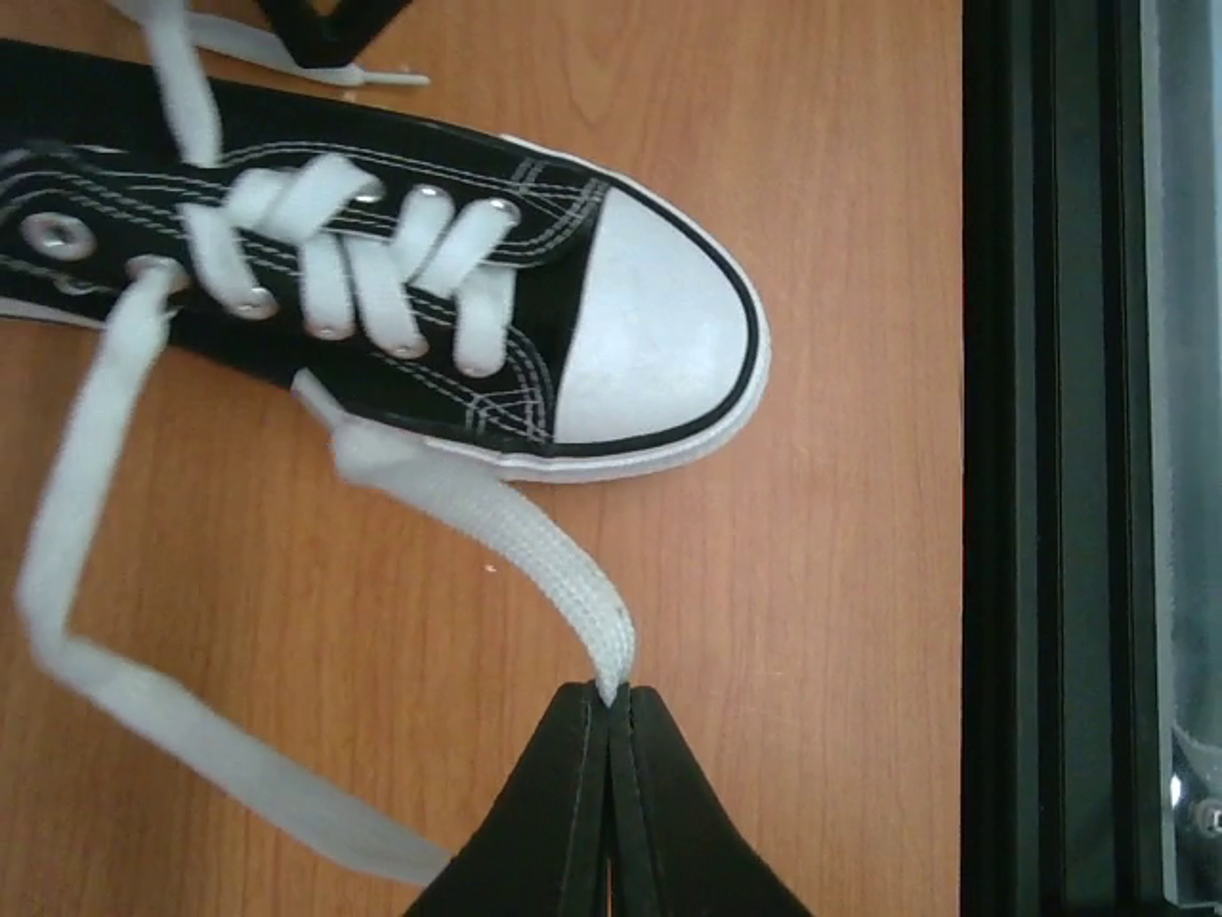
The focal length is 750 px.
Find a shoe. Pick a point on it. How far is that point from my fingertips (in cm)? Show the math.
Where the fingertips would meet: at (609, 731), depth: about 9.5 cm
Shoe: at (489, 297), depth: about 16.9 cm
Forward = object depth - fingertip depth = 16.9 - 9.5 = 7.4 cm
Right of the fingertips: about -2.7 cm
Down from the fingertips: about -7.2 cm
Straight-line distance = sqrt(forward^2 + right^2 + down^2) = sqrt(7.4^2 + (-2.7)^2 + (-7.2)^2) = 10.7 cm
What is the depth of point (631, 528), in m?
0.222
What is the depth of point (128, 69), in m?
0.174
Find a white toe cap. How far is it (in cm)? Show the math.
Pixel: (659, 354)
Edge pixels: (578, 314), (748, 354)
Size in pixels = sqrt((748 - 578)^2 + (354 - 314)^2) = 175 px
Physical size: about 4.5 cm
Depth = focal length * physical size / size in pixels = 750 * 4.5 / 175 = 19.3 cm
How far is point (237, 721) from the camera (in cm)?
19.5
